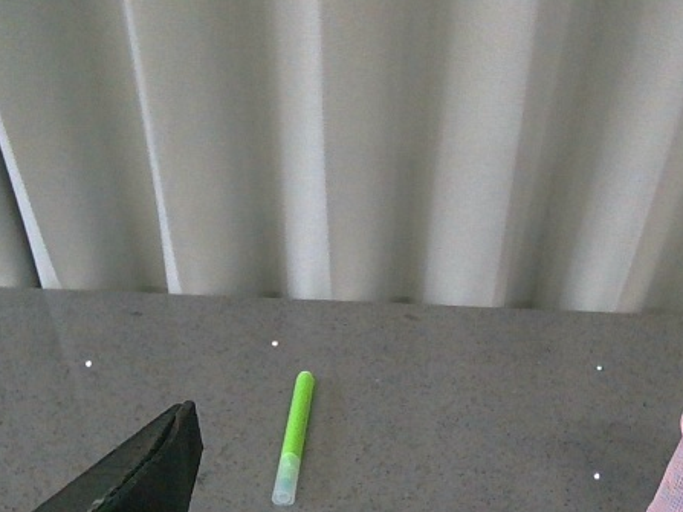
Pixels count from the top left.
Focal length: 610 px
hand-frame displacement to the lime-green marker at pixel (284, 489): left by 79 mm, down by 264 mm and forward by 231 mm
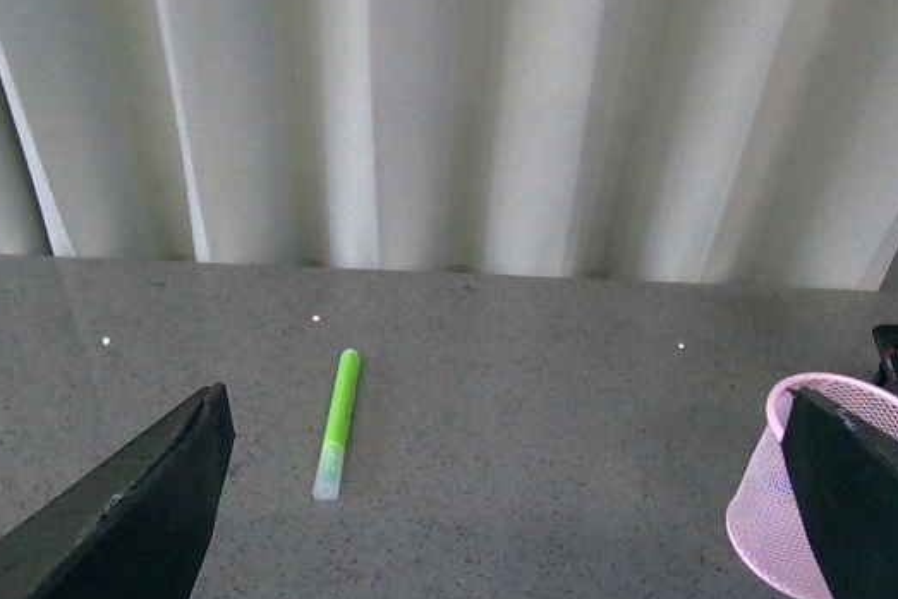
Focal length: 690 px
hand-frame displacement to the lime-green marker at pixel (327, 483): left by 79 mm, down by 264 mm and forward by 231 mm
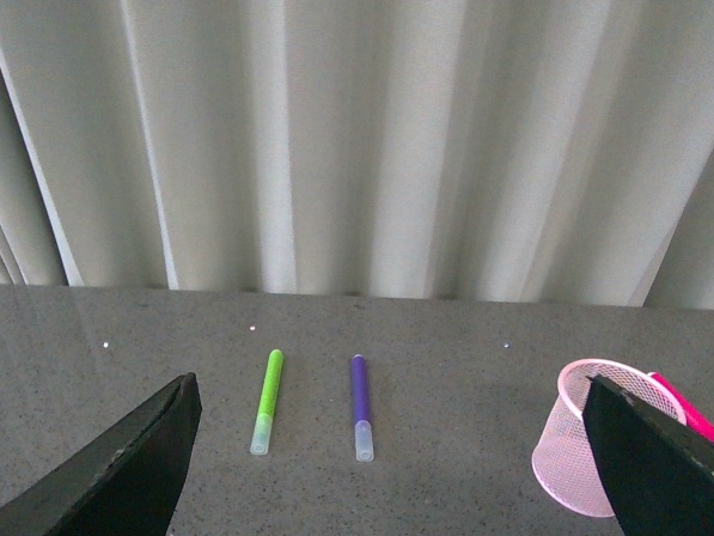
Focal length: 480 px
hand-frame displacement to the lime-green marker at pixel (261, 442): left by 83 mm, down by 263 mm and forward by 230 mm
